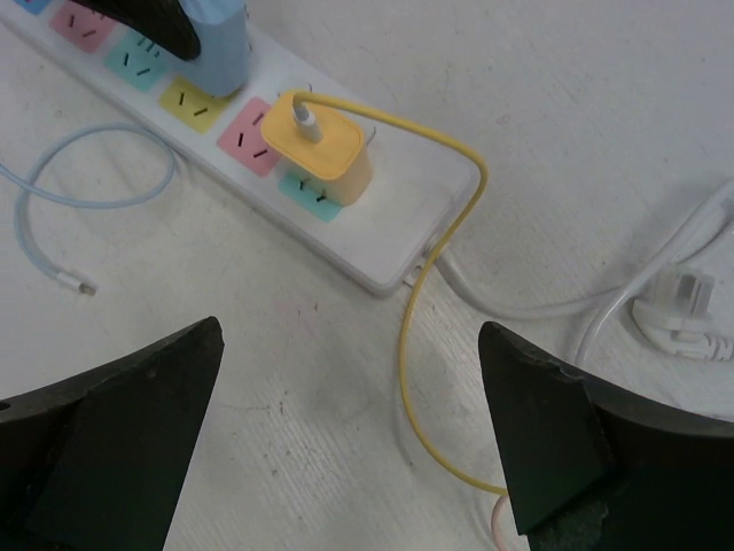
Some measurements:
Prompt: Work out how far the gripper fingertips are from the power strip at (379, 247).
Response: 79 millimeters

